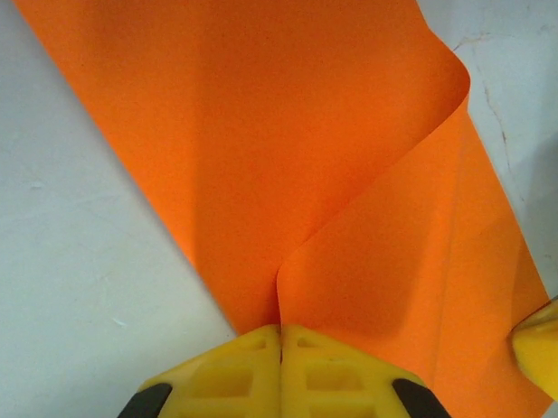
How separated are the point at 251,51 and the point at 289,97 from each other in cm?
1.5

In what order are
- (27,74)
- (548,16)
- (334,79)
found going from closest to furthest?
(27,74)
(334,79)
(548,16)

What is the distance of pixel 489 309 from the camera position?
12.0 centimetres

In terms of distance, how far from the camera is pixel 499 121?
122 millimetres

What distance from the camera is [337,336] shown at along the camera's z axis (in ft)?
0.323

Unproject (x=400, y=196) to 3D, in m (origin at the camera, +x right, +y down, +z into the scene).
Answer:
(0.036, -0.004, 0.106)

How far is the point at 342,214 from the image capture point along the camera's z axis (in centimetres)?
10.2

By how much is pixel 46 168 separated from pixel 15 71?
22mm

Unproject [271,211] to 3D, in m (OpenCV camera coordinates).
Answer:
(-0.002, 0.001, 0.094)

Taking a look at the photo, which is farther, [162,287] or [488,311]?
[488,311]

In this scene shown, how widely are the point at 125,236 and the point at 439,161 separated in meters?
0.093

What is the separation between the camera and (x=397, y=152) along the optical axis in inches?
4.26

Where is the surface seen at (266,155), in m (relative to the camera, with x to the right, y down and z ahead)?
(-0.003, -0.014, 0.094)

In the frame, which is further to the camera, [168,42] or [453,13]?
[453,13]

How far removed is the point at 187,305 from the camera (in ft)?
0.289

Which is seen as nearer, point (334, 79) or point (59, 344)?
point (59, 344)

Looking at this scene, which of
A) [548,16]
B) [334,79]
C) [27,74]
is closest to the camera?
[27,74]

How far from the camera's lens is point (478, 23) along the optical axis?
11.9 centimetres

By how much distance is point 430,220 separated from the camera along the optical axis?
4.26 inches

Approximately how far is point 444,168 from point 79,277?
10.6cm

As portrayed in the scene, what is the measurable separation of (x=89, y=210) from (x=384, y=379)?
0.235 feet

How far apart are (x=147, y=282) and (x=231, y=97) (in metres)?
0.050

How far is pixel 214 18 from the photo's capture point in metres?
0.088
